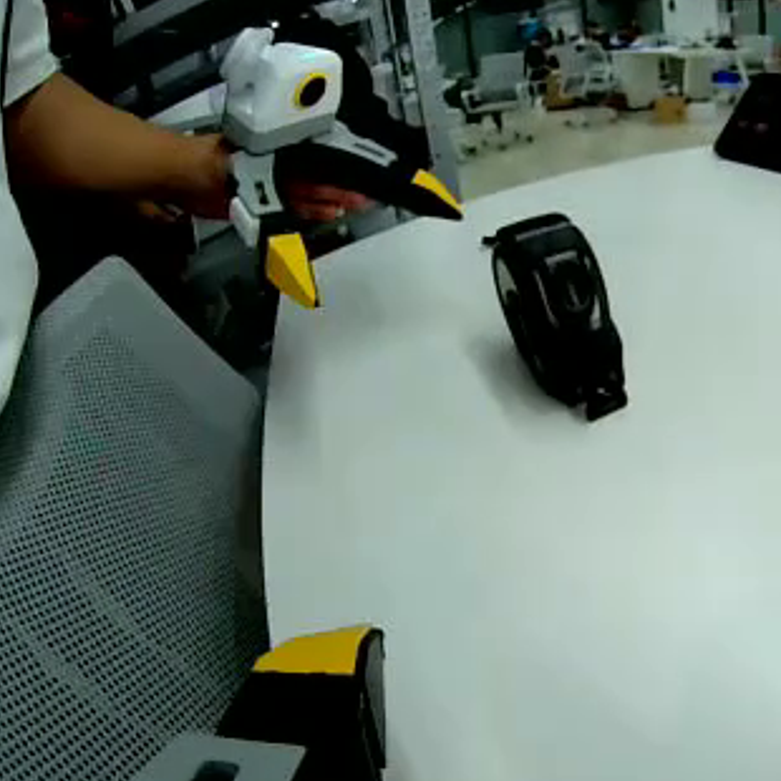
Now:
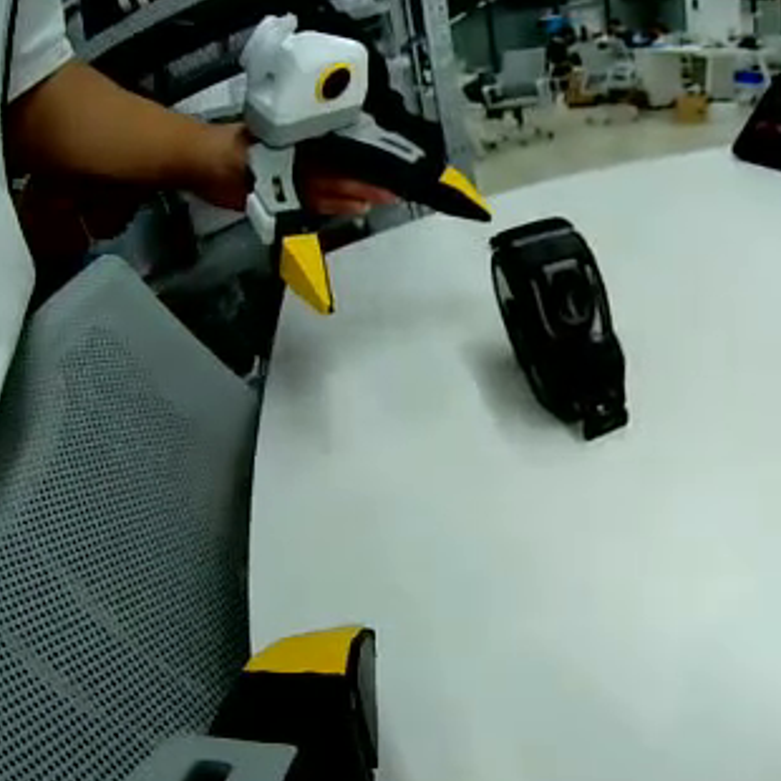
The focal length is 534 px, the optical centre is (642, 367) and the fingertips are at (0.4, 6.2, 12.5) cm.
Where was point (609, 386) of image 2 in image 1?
[609, 369]
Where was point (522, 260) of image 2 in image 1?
[525, 253]
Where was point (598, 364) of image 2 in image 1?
[598, 349]
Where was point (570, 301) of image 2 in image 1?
[572, 289]
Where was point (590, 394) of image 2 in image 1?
[591, 378]
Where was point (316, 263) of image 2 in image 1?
[301, 262]
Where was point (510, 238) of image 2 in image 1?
[511, 232]
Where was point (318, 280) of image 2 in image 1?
[305, 279]
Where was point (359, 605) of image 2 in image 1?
[365, 602]
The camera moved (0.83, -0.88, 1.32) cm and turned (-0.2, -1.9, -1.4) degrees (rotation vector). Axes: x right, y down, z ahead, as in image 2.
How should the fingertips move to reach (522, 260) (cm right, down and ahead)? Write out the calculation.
Same point in image 1: (525, 253)
Lens distortion: small
Without the rotation = (525, 253) rotated by (0.2, 1.9, 1.4) degrees = (546, 249)
Disparity in x = 546 - 522 = 24 px
Pixels from centre = 546 - 642 = -96 px
Depth = (focal length * move right - pixels from centre * move ahead) / disparity = (534 * 0.83 - (-96) * 1.32) / 24 = (443.22 - (-126.72)) / 24 = 569.94 / 24 = 23.7 cm
Right of the camera: about -5.5 cm
Down from the camera: about -4.9 cm
Offset = (right, down, depth) - fingertips = (-5.5, -4.9, 23.7) - (0.4, 6.2, 12.5) = (-5.9, -11.1, 11.2) cm
Is that point where the fingertips would close? no
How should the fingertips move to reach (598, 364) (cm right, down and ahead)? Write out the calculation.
Same point in image 1: (598, 349)
Lens distortion: small
Without the rotation = (598, 349) rotated by (0.2, 1.9, 1.4) degrees = (616, 346)
Disparity in x = 616 - 598 = 18 px
Pixels from centre = 616 - 642 = -26 px
Depth = (focal length * move right - pixels from centre * move ahead) / disparity = (534 * 0.83 - (-26) * 1.32) / 18 = (443.22 - (-34.32)) / 18 = 477.54 / 18 = 26.5 cm
Right of the camera = (x - centre x) * depth / focal length = (598 - 642) * 26.5 / 534 = -2.2 cm
Down from the camera = (y - centre y) * depth / focal length = (364 - 367) * 26.5 / 534 = -0.1 cm
Offset = (right, down, depth) - fingertips = (-2.2, -0.1, 26.5) - (0.4, 6.2, 12.5) = (-2.6, -6.3, 14.0) cm
Is that point where the fingertips would close? no
